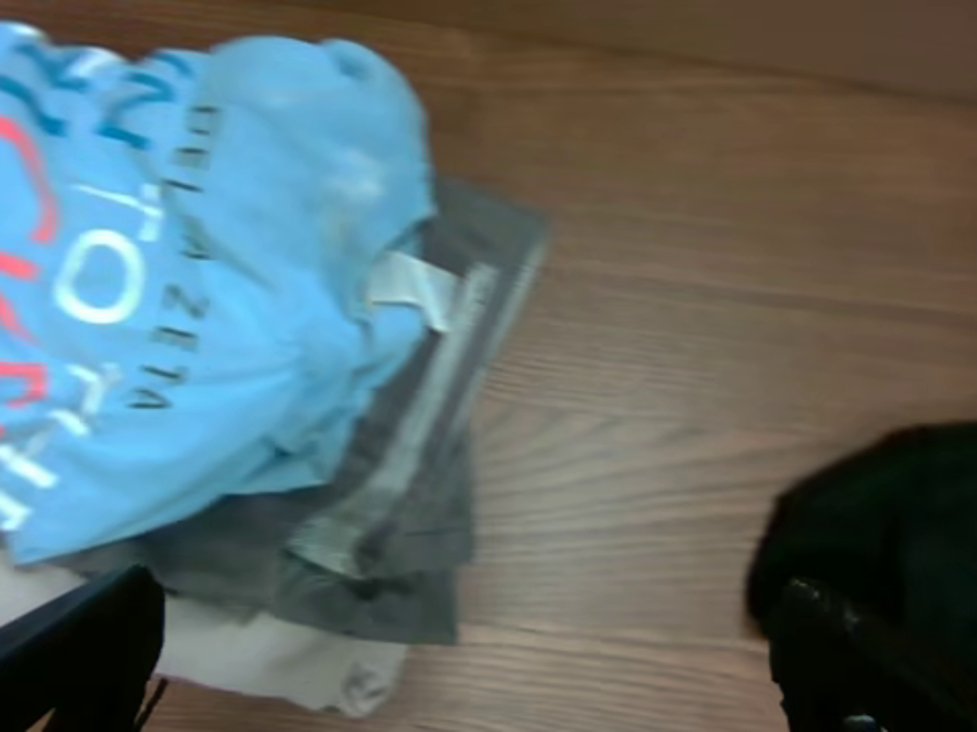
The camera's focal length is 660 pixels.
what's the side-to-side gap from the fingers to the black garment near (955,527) Should be 11.2 inches right.
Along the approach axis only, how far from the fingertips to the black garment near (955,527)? Close to 9.3 inches.
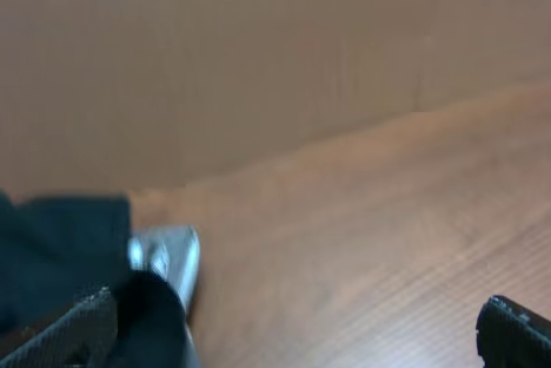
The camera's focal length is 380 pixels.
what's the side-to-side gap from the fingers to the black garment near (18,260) Should be 8.7 inches left.
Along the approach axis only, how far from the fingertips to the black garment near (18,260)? Close to 6.5 inches.
